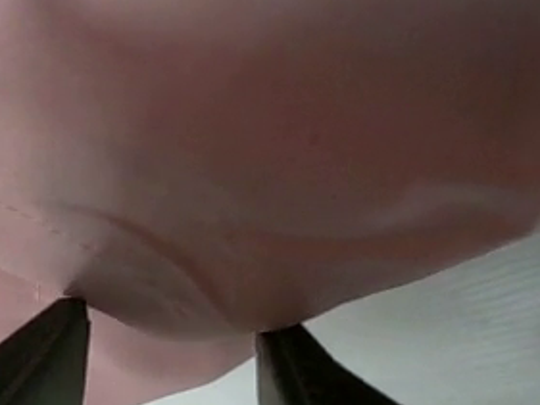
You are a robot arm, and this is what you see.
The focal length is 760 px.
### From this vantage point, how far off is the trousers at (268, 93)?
Around 10.6 cm

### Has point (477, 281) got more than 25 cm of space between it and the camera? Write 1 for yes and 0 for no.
0

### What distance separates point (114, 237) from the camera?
Around 12.3 cm

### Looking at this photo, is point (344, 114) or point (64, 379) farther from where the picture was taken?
Point (64, 379)

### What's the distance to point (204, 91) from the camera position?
Around 10.7 cm

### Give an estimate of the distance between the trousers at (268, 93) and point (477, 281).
Around 7.9 cm

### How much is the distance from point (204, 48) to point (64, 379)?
Around 6.6 cm

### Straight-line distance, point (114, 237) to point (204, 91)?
Around 3.1 cm

